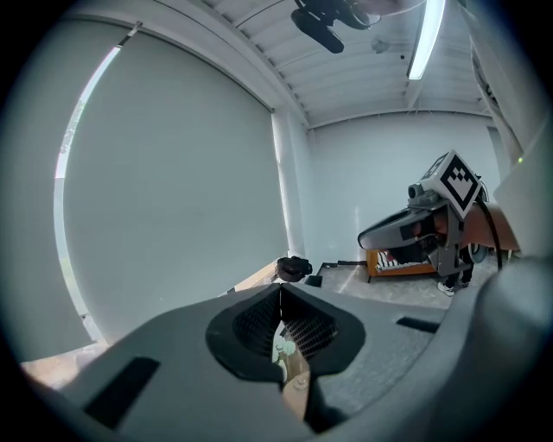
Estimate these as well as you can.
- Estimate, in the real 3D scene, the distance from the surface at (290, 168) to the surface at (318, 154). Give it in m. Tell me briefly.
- They're about 1.06 m apart.
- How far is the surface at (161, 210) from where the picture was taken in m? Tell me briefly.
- The surface at (161, 210) sits about 0.52 m away.
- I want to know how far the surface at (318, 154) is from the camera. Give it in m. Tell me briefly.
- About 2.19 m.
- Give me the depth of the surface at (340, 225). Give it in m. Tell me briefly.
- I'd estimate 2.15 m.
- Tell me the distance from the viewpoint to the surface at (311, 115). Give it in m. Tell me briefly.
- Its depth is about 2.03 m.
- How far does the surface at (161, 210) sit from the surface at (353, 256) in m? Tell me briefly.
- About 2.60 m apart.
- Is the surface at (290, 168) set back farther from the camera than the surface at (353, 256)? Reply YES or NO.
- NO.
